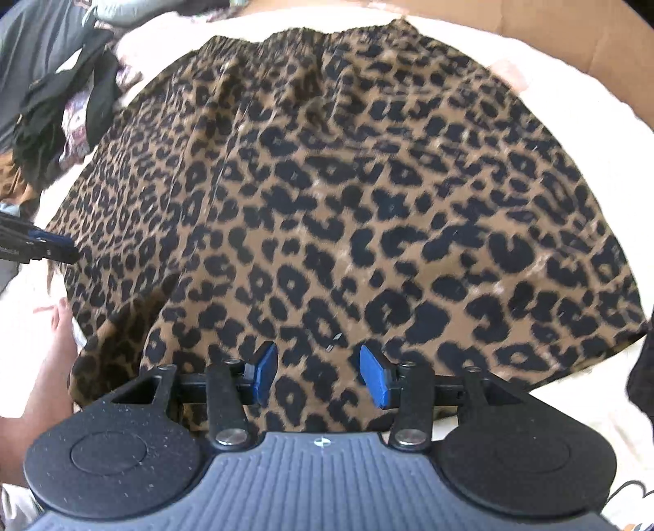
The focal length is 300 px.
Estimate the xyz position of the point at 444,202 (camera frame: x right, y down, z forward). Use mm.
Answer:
(81, -45, 180)

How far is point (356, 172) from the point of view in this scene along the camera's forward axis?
199 mm

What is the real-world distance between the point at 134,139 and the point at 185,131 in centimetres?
9.4

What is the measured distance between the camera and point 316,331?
19.0cm

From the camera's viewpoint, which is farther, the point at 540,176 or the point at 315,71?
the point at 315,71

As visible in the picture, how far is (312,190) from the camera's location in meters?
0.208

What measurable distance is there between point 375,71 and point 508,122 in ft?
0.417

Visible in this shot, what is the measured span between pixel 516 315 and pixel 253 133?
0.789 ft

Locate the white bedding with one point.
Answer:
(572,102)

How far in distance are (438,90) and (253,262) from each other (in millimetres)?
219

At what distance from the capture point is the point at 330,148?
207mm

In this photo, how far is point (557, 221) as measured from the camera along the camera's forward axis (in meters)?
0.155

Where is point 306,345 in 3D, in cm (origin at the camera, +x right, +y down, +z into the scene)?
(-0.8, 4.8, 19.0)

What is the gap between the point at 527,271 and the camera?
15.2 centimetres

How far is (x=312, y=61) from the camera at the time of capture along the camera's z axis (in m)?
0.251

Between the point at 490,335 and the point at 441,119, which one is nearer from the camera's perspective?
the point at 490,335

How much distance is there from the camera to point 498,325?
153 millimetres

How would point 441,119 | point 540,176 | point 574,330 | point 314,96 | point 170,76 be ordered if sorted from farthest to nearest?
point 170,76 → point 314,96 → point 441,119 → point 540,176 → point 574,330
